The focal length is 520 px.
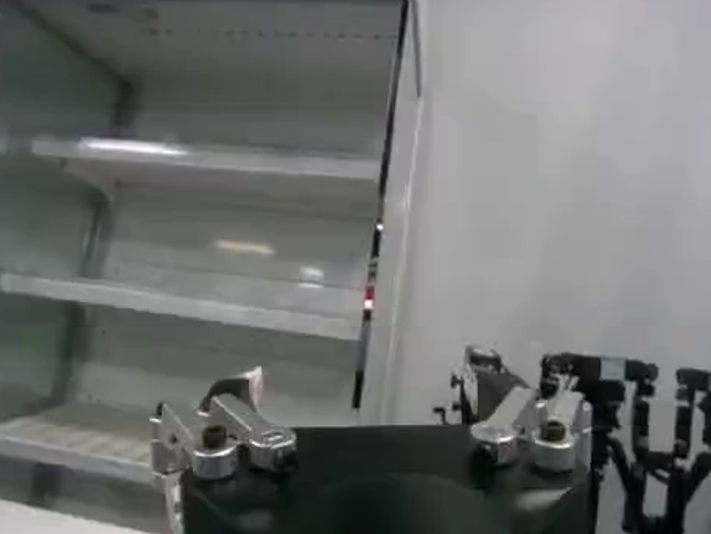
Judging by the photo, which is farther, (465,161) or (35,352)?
(465,161)

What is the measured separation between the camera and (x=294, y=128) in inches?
62.11

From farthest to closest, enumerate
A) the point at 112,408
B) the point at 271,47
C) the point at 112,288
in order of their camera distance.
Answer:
the point at 112,408 → the point at 271,47 → the point at 112,288

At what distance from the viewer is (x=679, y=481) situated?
1.188 metres

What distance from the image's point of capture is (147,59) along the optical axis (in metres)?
1.498

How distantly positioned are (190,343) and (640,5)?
1.727 m

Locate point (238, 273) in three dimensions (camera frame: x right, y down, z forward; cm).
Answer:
(-34.7, 1.9, 153.5)

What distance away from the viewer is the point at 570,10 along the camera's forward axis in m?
1.636

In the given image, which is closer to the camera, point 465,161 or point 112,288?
point 112,288

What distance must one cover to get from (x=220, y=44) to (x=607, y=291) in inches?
51.50

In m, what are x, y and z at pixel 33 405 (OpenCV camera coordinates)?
(-0.898, 0.386, 1.418)

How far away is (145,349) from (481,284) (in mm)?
1032

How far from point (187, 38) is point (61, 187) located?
53.9 cm

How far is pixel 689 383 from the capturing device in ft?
3.876

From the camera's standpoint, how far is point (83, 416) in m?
1.397

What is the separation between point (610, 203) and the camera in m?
1.565

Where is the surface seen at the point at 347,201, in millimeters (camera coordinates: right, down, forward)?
(-21, -176, 1401)

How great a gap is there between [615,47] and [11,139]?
5.668ft

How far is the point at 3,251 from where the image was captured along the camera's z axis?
125.9 centimetres

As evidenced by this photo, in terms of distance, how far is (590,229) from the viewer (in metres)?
1.565

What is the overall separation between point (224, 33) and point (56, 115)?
1.682 ft

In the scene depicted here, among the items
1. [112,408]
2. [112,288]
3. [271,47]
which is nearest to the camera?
[112,288]

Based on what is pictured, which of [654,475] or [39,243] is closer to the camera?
[654,475]
